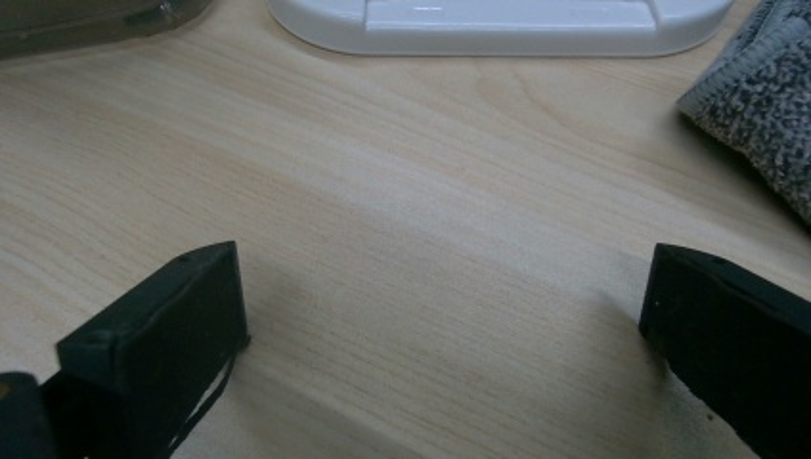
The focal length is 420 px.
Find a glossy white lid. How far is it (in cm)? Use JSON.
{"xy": [446, 27], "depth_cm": 13.1}
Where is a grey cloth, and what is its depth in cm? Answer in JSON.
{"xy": [746, 100], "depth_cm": 9.8}
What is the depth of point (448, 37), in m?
0.133
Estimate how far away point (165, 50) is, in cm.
14.2
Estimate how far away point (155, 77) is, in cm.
13.6
